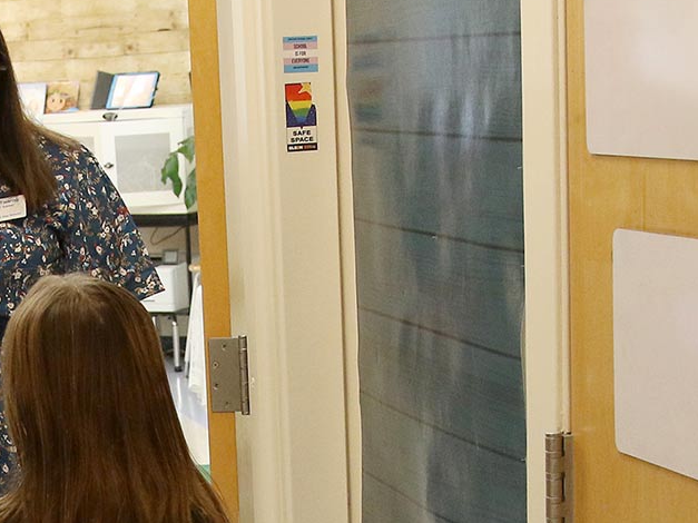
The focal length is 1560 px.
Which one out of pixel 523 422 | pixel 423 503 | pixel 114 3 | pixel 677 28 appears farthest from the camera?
pixel 114 3

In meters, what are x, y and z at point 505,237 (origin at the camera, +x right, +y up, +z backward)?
(0.17, 0.03, -1.77)

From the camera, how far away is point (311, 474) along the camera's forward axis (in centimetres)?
230

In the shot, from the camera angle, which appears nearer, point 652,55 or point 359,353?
point 652,55

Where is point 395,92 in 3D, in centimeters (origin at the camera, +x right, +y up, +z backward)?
(6, 22, -204)

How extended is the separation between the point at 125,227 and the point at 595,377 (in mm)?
996

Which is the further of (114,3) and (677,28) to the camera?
(114,3)

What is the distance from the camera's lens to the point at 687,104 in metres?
1.28

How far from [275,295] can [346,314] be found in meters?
0.11

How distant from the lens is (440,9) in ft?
6.18

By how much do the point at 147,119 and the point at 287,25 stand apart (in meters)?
5.36

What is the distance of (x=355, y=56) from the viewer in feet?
7.03

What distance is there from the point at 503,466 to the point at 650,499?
45 cm

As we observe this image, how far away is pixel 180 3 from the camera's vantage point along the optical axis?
7628mm

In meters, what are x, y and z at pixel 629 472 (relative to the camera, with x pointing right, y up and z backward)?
(0.24, -0.18, -1.43)

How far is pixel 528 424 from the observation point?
1.58m

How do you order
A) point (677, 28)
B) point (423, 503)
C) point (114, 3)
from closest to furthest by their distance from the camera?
point (677, 28) < point (423, 503) < point (114, 3)

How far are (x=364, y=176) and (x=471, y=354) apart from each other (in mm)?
371

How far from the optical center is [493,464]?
6.11 feet

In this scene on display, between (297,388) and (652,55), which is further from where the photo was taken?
(297,388)

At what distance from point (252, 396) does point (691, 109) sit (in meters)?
1.16

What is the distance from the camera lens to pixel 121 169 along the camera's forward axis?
293 inches

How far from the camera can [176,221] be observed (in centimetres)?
746
